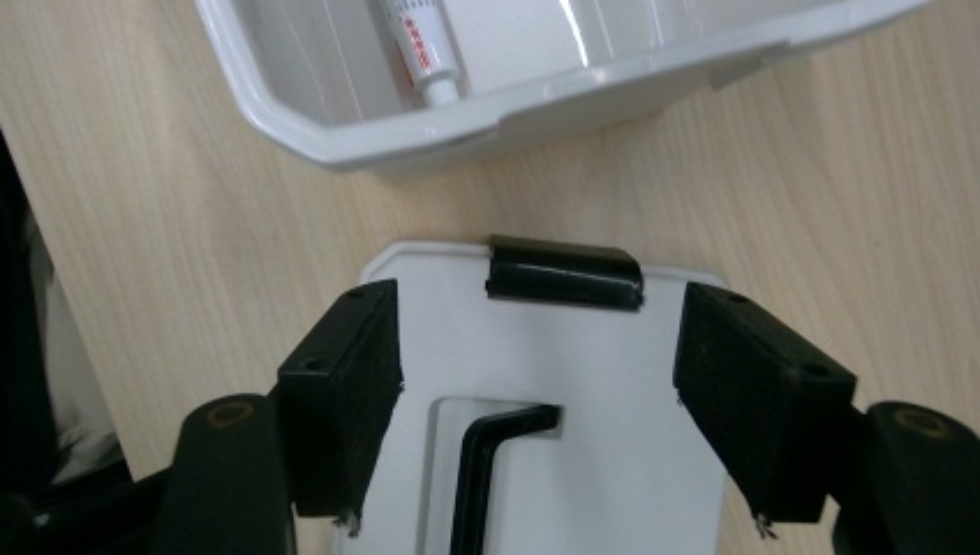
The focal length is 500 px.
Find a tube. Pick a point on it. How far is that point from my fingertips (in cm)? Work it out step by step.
Where the fingertips would meet: at (528, 316), depth ≈ 11.2 cm
Tube: at (426, 52), depth ≈ 20.8 cm
Ahead = object depth - fingertip depth = 20.8 - 11.2 = 9.6 cm
Right of the fingertips ≈ -3.5 cm
Down from the fingertips ≈ -10.3 cm
Straight-line distance = sqrt(ahead^2 + right^2 + down^2) = sqrt(9.6^2 + (-3.5)^2 + (-10.3)^2) = 14.5 cm
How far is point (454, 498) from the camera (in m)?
0.222
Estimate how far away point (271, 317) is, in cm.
23.3
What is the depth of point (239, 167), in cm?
22.6
